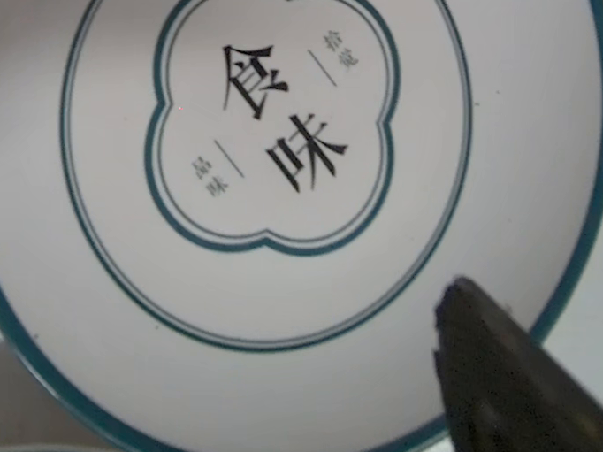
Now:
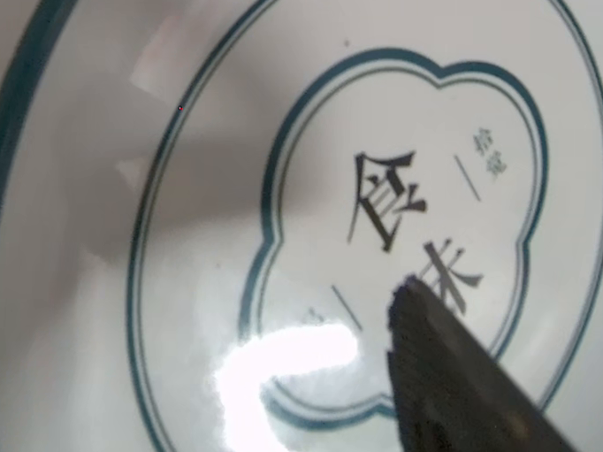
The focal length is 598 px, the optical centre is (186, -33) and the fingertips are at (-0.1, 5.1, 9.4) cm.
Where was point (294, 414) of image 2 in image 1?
[192, 233]
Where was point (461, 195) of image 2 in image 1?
[318, 81]
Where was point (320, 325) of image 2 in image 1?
[208, 169]
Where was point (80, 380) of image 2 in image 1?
[27, 178]
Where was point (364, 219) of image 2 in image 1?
[236, 94]
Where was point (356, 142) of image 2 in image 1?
[222, 37]
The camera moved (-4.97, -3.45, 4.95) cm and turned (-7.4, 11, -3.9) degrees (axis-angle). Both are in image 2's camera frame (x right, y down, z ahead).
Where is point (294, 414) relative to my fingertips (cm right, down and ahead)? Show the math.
Match in image 1: (192, 233)
Lens distortion: small
Corrected for the turn = (192, 233) rotated by (7.4, -11, 3.9) degrees = (63, 145)
Shift in y = 145 - 414 = -269 px
Pixels from centre = 145 - (-33) = 178 px
Depth = (focal length * move down - pixels from centre * move ahead) / shift = (598 * (-3.45) - 178 * 4.95) / (-269) = (-2063.1 - 881.1) / (-269) = -2944.2 / (-269) = 10.9 cm
Right of the camera ~ 2.0 cm
Down from the camera ~ 7.6 cm
Offset = (right, down, depth) - fingertips = (2.0, 7.6, 10.9) - (-0.1, 5.1, 9.4) = (2.1, 2.5, 1.5) cm
Between the fingers? no
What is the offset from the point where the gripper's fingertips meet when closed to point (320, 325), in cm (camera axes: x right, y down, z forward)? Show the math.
Match in image 1: (208, 169)
Lens distortion: small
Corrected for the turn = (208, 169) rotated by (7.4, -11, 3.9) degrees = (83, 85)
Shift in y = 85 - 325 = -240 px
Pixels from centre = 85 - (-33) = 118 px
Depth = (focal length * move down - pixels from centre * move ahead) / shift = (598 * (-3.45) - 118 * 4.95) / (-240) = (-2063.1 - 584.1) / (-240) = -2647.2 / (-240) = 11.0 cm
Right of the camera ~ 2.5 cm
Down from the camera ~ 6.2 cm
Offset = (right, down, depth) - fingertips = (2.5, 6.2, 11.0) - (-0.1, 5.1, 9.4) = (2.6, 1.1, 1.6) cm
Between the fingers? maybe
